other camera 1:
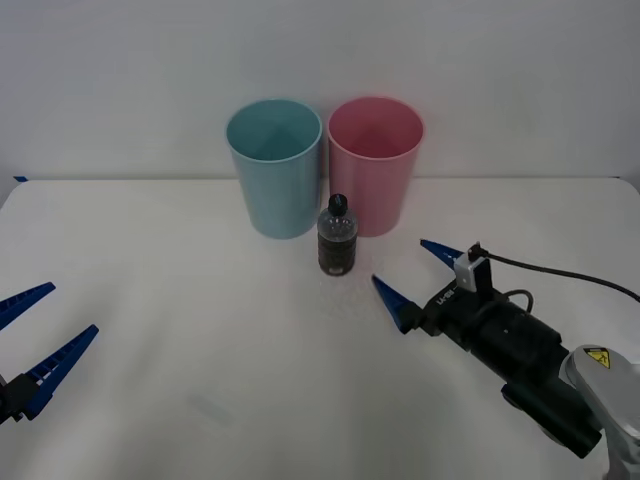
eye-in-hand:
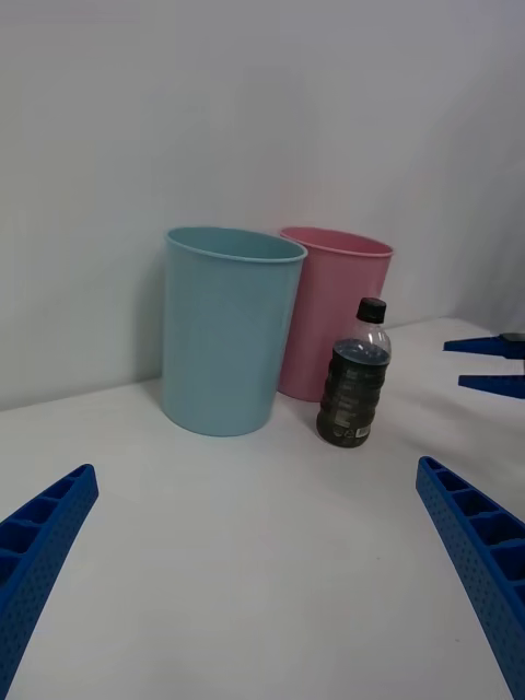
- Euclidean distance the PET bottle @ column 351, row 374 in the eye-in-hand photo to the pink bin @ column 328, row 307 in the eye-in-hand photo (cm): 10.9
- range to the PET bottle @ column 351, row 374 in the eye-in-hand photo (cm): 47.7
